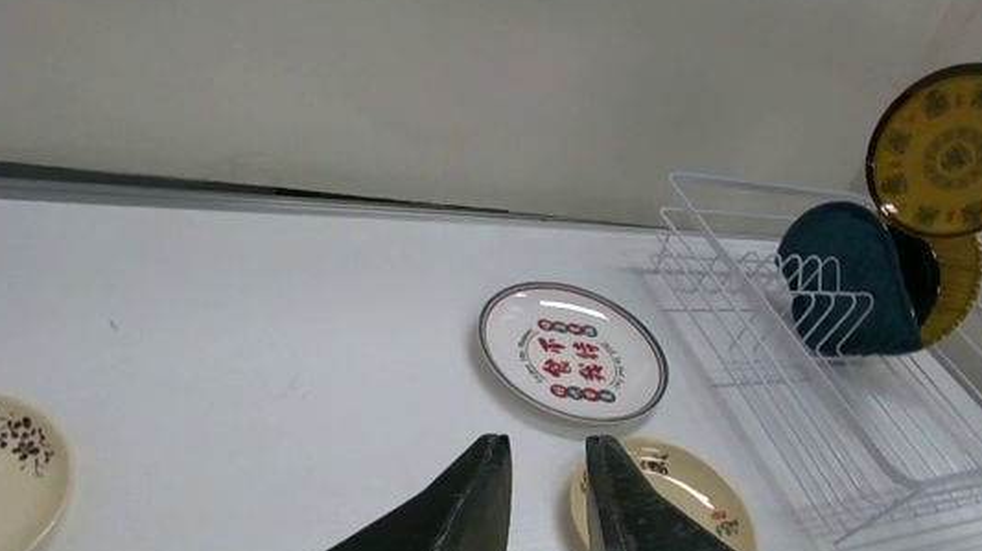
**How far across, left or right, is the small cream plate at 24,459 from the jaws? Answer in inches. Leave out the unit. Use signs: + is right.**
-12.4

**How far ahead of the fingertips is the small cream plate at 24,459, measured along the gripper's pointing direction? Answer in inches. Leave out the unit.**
5.5

